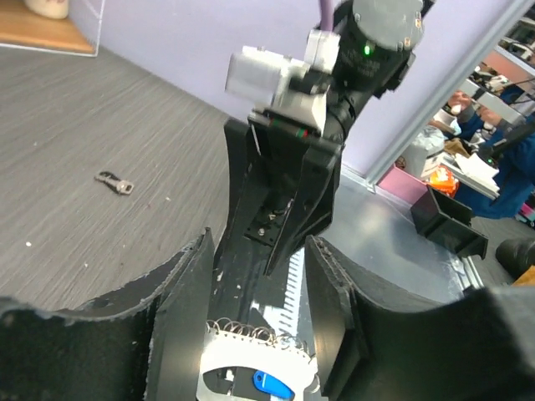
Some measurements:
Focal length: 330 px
Question: How far away from the fingertips is the blue tag seen at (x=266, y=383)? Measure in cm. Number only.
Answer: 27.1

